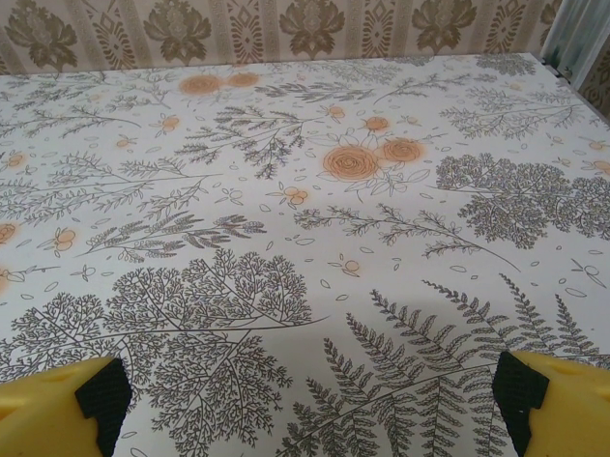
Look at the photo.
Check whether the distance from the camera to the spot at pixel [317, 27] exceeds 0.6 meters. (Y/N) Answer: N.
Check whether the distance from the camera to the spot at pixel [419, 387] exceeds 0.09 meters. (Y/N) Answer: Y.
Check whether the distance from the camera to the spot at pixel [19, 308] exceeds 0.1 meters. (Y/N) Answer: Y.
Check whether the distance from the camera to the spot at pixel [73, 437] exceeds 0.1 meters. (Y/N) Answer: N.
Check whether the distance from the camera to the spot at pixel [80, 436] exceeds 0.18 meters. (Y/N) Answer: N.
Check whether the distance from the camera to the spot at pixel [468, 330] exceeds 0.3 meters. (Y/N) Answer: N.
